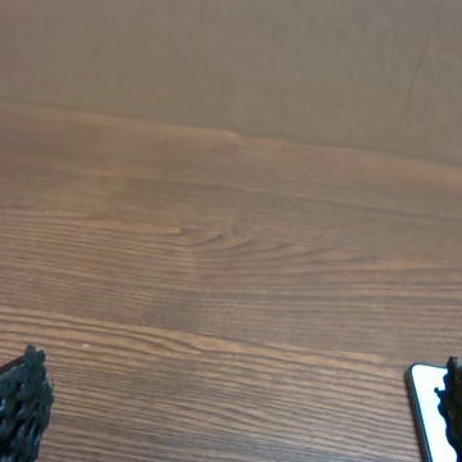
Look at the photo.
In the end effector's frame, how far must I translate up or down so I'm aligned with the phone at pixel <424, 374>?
Down 5.3 inches.

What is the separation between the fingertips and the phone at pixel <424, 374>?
About 8.8 inches.

